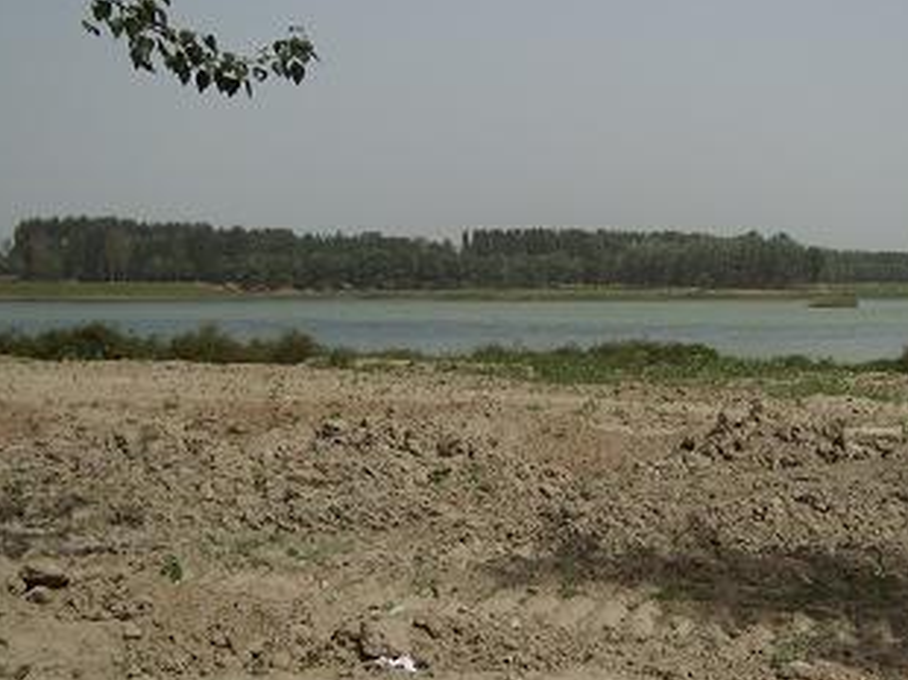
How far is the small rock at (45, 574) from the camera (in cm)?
726.9
